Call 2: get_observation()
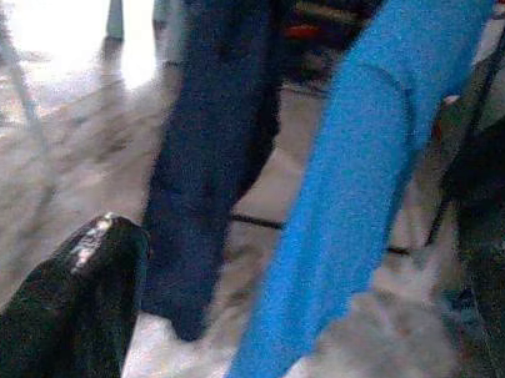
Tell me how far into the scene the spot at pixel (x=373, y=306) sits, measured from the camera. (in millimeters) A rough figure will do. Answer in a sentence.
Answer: It's about 1089 millimeters away.
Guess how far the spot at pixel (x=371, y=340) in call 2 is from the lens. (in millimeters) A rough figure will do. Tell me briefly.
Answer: Roughly 1020 millimeters from the viewpoint.
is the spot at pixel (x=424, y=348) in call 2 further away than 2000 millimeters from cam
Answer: nope
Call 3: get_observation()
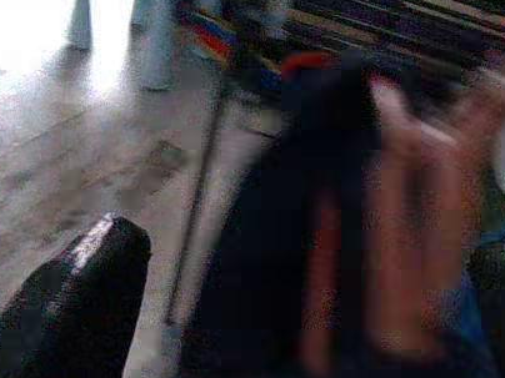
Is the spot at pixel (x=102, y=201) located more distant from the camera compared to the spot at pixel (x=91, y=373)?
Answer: yep
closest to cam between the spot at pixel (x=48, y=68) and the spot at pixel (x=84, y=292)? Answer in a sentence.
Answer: Pretty sure it's the spot at pixel (x=84, y=292).
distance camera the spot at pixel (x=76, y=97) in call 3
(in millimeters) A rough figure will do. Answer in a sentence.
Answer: It's 1278 millimeters away.
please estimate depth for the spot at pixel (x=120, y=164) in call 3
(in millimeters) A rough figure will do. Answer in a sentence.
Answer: It's roughly 1153 millimeters from the lens.
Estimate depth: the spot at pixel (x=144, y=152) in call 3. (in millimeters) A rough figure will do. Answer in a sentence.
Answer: I'd estimate 1197 millimeters.
